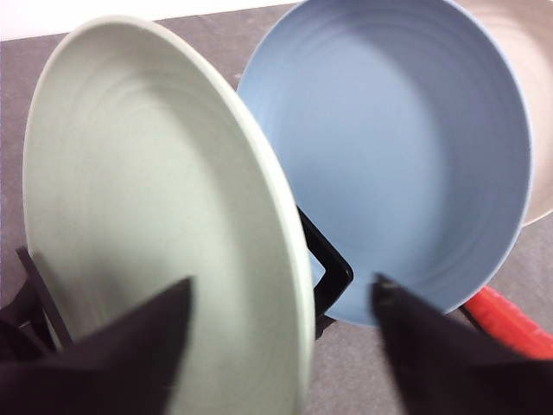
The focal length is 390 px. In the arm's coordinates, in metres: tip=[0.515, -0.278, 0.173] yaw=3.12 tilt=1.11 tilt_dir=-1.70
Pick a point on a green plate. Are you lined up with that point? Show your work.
Green plate: pixel (156, 225)
Going straight down, the gripper lands at: (282, 287)
Offset right in the image: about -0.053 m
Offset up in the image: about 0.052 m
Image right, in the arm's axes = (cos(yaw), sin(yaw)) = (cos(3.12), sin(3.12)) = (-1.000, 0.022)
Image up, in the arm's axes = (-sin(yaw), cos(yaw)) = (-0.022, -1.000)
Move = offset right * image right + offset up * image up = -0.053 * (-1.000, 0.022) + 0.052 * (-0.022, -1.000) = (0.052, -0.053) m
New position = tip + move = (0.515, -0.278) + (0.052, -0.053) = (0.567, -0.331) m
Length of the move = sqrt(0.052^2 + (-0.053)^2) = 0.074 m
Lined up (within 0.02 m)? 0.074 >= 0.02, so no
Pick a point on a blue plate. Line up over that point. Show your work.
Blue plate: pixel (397, 147)
Going straight down, the gripper lands at: (282, 287)
Offset right in the image: about 0.076 m
Offset up in the image: about 0.119 m
Image right, in the arm's axes = (cos(yaw), sin(yaw)) = (cos(3.12), sin(3.12)) = (-1.000, 0.022)
Image up, in the arm's axes = (-sin(yaw), cos(yaw)) = (-0.022, -1.000)
Move = offset right * image right + offset up * image up = 0.076 * (-1.000, 0.022) + 0.119 * (-0.022, -1.000) = (-0.079, -0.117) m
New position = tip + move = (0.515, -0.278) + (-0.079, -0.117) = (0.436, -0.395) m
Length of the move = sqrt((-0.079)^2 + (-0.117)^2) = 0.141 m
Already lined up (within 0.02 m)? 0.141 >= 0.02, so no
